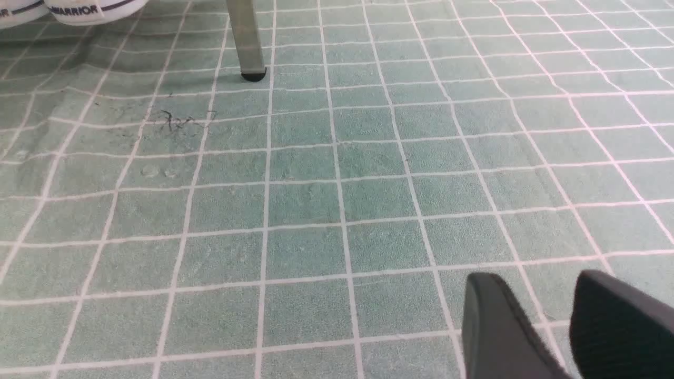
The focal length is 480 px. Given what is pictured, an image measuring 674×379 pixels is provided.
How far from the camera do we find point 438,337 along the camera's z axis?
9.17 inches

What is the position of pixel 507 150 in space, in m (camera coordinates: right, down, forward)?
(0.117, -0.029, 0.328)

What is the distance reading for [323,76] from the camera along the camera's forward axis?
404mm

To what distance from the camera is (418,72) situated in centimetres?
40.2

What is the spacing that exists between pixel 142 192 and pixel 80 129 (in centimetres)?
9.8

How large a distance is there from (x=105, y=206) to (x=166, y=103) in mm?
113

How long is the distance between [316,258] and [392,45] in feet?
0.82

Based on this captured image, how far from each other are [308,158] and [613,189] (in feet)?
0.64

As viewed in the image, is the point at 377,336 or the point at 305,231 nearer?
the point at 377,336

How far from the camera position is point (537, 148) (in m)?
0.33

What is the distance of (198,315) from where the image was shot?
24.6cm

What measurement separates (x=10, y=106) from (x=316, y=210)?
0.931 feet

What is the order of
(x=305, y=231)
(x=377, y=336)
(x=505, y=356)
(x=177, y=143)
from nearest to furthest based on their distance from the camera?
(x=505, y=356) → (x=377, y=336) → (x=305, y=231) → (x=177, y=143)

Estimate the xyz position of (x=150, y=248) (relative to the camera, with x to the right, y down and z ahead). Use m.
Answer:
(-0.109, 0.032, 0.279)

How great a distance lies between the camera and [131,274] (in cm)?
26.6

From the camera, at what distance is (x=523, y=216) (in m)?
0.28

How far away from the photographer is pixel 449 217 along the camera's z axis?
0.943 feet

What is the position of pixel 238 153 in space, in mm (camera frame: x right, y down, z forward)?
(-70, -28, 336)

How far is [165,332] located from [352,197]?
13.2cm

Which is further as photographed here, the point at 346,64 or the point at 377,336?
the point at 346,64

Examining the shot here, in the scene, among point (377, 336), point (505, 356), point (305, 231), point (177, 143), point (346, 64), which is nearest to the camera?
point (505, 356)

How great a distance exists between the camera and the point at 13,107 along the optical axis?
1.276 ft

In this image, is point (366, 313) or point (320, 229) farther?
point (320, 229)
